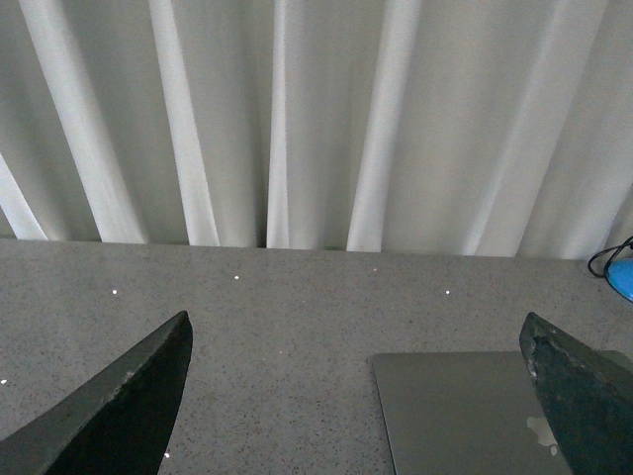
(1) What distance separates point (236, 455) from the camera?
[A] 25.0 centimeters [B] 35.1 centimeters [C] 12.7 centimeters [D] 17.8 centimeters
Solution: [B]
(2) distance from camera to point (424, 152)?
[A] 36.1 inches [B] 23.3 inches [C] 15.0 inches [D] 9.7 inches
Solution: [B]
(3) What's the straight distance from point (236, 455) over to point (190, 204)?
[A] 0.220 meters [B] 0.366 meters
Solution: [B]
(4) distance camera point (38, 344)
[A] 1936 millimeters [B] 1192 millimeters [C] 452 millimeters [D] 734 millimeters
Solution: [C]
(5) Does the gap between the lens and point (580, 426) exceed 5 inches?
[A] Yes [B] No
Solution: [B]
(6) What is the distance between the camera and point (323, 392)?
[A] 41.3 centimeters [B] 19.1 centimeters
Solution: [A]
